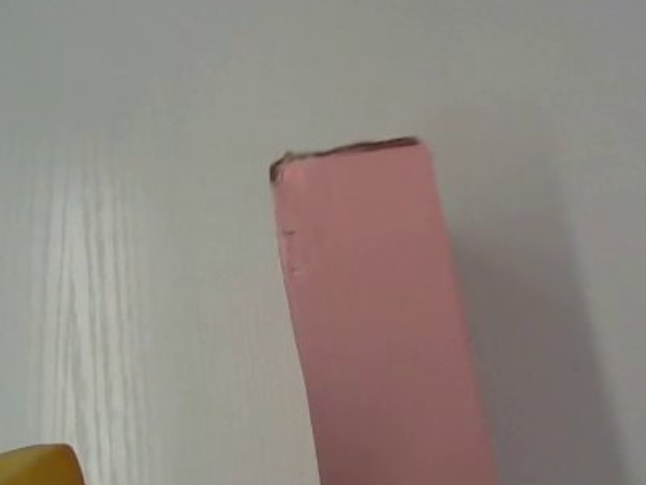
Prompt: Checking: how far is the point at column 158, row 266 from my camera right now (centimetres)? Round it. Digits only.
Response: 26

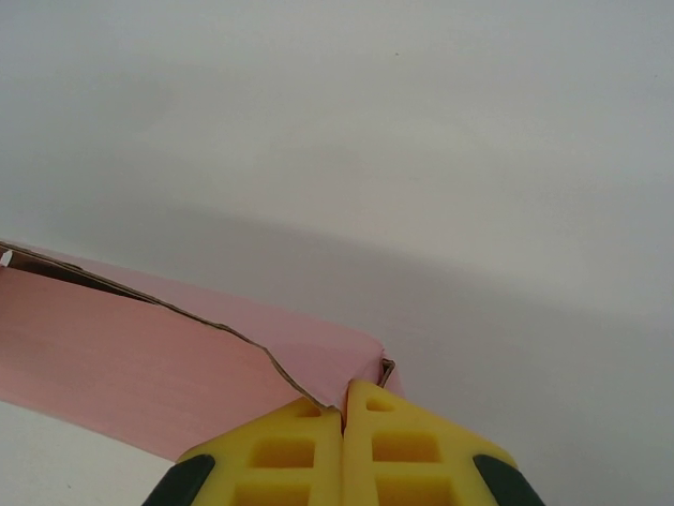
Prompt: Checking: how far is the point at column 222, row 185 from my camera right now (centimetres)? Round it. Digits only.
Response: 29

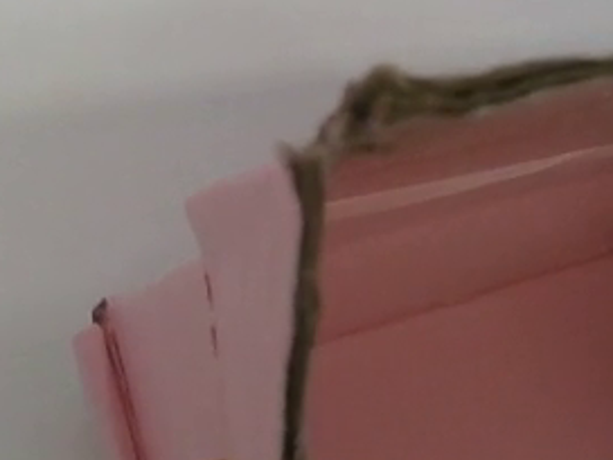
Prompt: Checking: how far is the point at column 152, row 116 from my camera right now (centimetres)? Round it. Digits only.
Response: 24

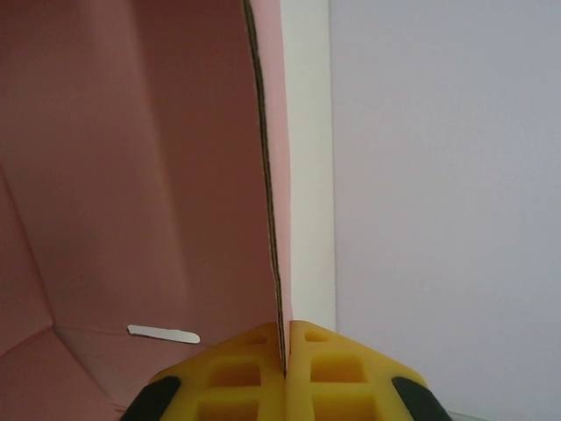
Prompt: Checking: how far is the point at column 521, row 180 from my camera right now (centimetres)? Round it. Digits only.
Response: 46

